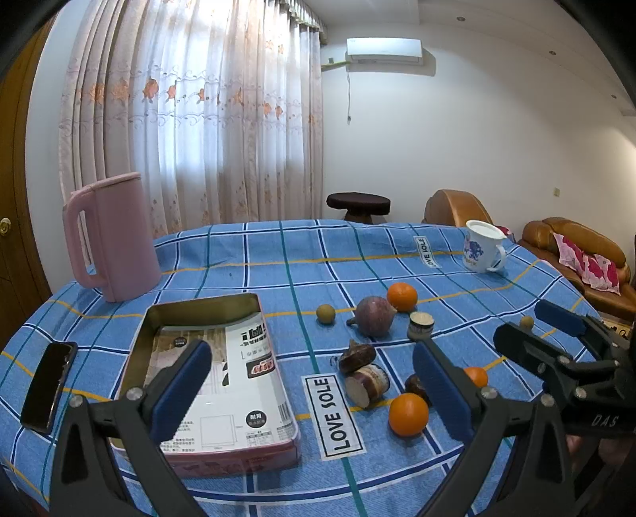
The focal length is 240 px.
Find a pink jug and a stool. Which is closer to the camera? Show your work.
Pink jug: at (113, 238), depth ≈ 30.1 cm
Stool: at (357, 205), depth ≈ 207.4 cm
Comparison: 30.1 < 207.4
Answer: pink jug
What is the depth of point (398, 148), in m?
2.202
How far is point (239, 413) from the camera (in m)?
0.190
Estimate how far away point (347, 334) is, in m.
0.294
